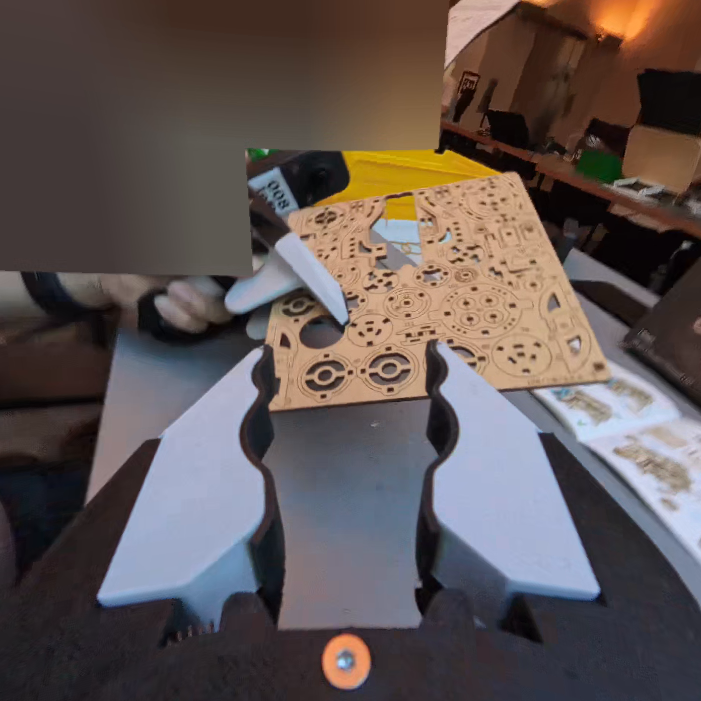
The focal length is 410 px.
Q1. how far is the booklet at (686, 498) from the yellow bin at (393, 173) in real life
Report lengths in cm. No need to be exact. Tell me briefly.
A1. Close to 47 cm.

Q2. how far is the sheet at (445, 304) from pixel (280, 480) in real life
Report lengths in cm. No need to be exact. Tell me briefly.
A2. Close to 13 cm.

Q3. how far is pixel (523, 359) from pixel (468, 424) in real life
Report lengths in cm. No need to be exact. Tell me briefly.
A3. Close to 10 cm.

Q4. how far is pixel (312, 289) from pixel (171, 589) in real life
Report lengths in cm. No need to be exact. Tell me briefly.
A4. Close to 18 cm.

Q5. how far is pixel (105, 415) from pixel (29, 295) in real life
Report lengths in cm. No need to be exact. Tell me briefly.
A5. Close to 13 cm.

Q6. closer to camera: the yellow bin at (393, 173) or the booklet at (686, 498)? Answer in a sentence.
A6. The booklet sits closer.

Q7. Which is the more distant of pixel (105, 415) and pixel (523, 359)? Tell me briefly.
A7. Pixel (105, 415), I'd say.

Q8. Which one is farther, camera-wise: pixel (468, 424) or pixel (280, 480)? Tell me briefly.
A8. Pixel (280, 480).

